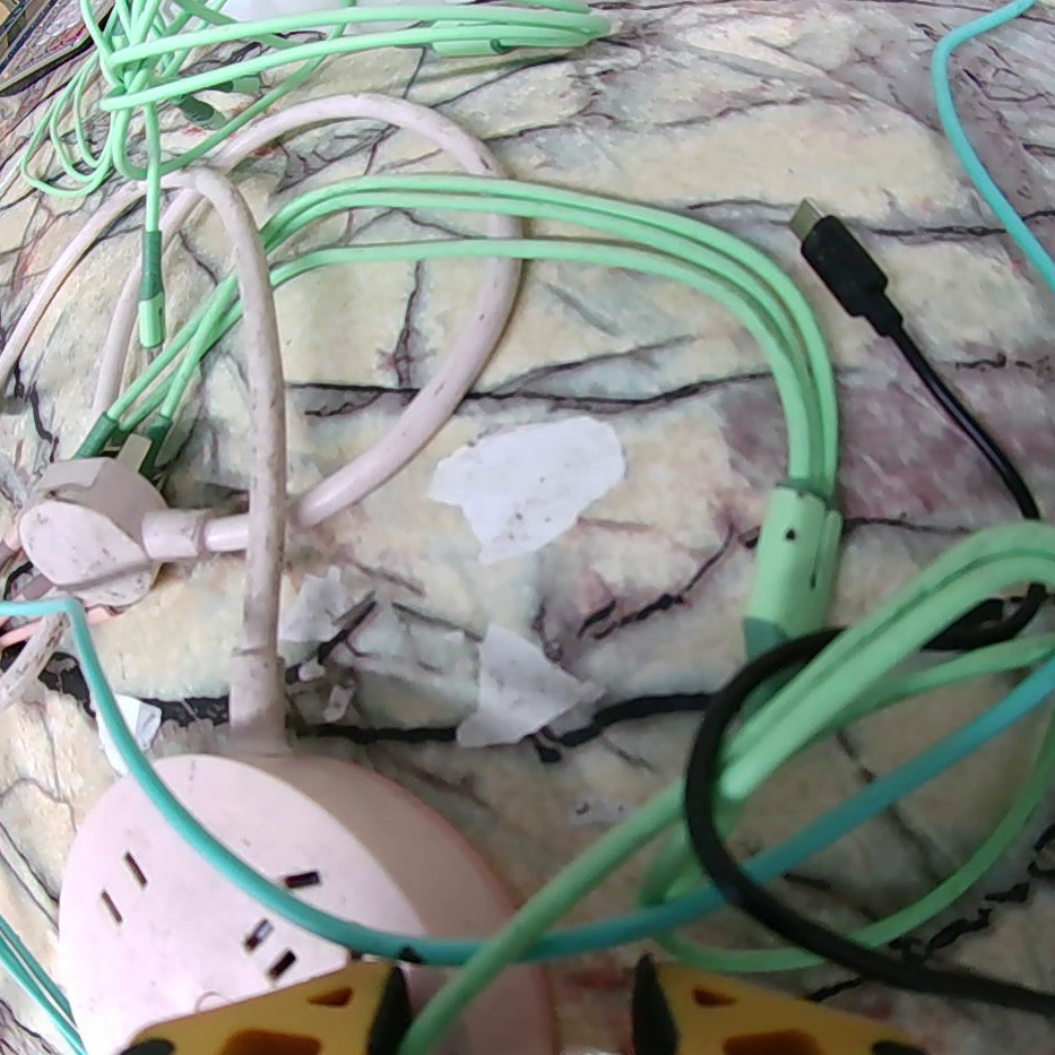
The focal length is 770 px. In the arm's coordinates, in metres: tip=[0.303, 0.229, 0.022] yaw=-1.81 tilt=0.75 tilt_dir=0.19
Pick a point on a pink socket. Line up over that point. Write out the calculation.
Pink socket: pixel (193, 928)
Where the gripper would land: (545, 937)
Error right in the picture ~ -0.064 m
Error up in the picture ~ -0.009 m
Picture right, in the arm's axes = (cos(yaw), sin(yaw)) = (cos(-1.81), sin(-1.81)) = (-0.237, -0.972)
Picture up, in the arm's axes = (-sin(yaw), cos(yaw)) = (0.972, -0.237)
Move = error right * picture right + error up * picture up = -0.064 * (-0.237, -0.972) + (-0.009) * (0.972, -0.237) = (0.006, 0.064) m
Goal = tip + move = (0.303, 0.229) + (0.006, 0.064) = (0.309, 0.293) m
Distance to move = sqrt(0.006**2 + 0.064**2) = 0.064 m
Lined up to begin with (within 0.02 m)? 0.064 >= 0.02, so no
